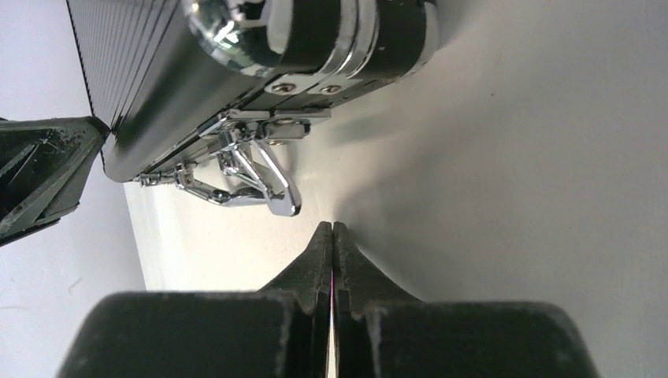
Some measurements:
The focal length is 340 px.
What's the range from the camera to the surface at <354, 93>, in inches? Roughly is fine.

4 in

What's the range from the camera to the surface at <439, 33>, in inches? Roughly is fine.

4 in

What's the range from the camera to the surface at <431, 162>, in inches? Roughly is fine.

4 in

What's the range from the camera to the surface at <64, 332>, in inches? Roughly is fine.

27 in

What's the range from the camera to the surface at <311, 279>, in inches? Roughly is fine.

3 in

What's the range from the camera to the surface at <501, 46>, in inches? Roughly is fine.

3 in

